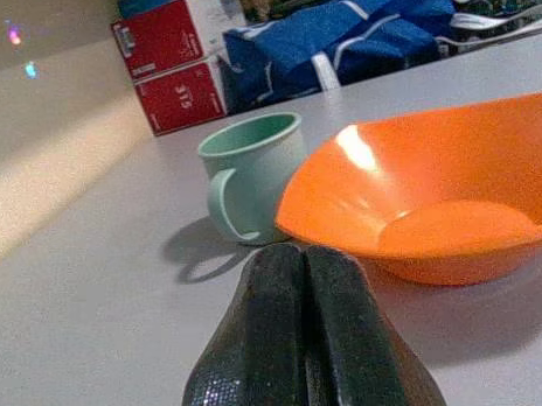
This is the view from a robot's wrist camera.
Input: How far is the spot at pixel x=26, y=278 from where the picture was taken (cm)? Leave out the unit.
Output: 45.5
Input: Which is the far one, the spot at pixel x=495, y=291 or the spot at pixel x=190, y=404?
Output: spot at pixel x=495, y=291
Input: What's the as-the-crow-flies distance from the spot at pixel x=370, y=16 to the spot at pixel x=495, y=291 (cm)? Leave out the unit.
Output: 62.3
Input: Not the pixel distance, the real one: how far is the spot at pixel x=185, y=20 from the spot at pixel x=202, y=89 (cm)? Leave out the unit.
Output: 11.7
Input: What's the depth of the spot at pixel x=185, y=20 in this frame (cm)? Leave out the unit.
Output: 82.2
